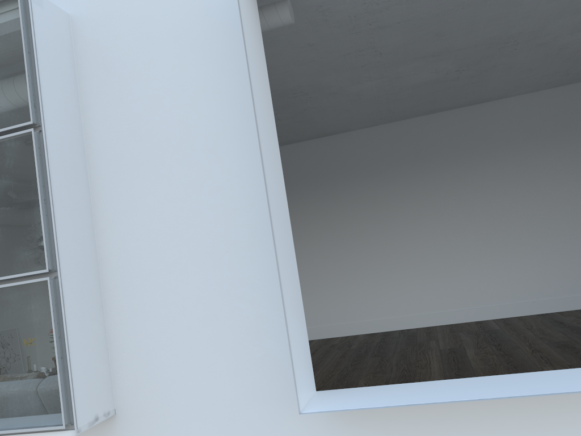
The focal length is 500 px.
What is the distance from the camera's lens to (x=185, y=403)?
2.72m

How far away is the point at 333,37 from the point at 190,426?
3478 millimetres

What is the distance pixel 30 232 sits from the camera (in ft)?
60.7

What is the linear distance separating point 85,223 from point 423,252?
5.87 m

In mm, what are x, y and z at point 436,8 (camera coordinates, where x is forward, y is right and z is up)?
(4335, 1254, 1801)

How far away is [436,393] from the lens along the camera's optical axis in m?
2.19

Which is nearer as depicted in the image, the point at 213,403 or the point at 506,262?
the point at 213,403

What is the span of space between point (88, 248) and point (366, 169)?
5.79 meters

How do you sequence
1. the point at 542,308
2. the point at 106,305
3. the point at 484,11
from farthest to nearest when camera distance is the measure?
the point at 542,308 > the point at 484,11 > the point at 106,305

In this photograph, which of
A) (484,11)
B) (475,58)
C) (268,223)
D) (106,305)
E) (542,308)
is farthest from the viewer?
(542,308)

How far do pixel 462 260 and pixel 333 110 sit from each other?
3.00 metres

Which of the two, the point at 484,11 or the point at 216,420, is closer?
the point at 216,420

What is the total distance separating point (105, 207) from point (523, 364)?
13.0 ft

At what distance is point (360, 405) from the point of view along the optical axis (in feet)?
7.17

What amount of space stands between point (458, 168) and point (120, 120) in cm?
595

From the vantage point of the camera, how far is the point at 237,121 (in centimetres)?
273

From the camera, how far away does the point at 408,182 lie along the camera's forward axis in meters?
7.86

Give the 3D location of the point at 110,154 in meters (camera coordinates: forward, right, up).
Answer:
(2.92, -1.04, 0.37)

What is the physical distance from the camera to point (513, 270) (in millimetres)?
7414

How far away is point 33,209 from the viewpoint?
19418 millimetres

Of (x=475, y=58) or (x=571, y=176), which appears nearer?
(x=475, y=58)

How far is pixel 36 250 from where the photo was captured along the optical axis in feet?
58.9

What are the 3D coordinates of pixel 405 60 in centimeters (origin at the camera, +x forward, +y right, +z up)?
(543, 125, 170)
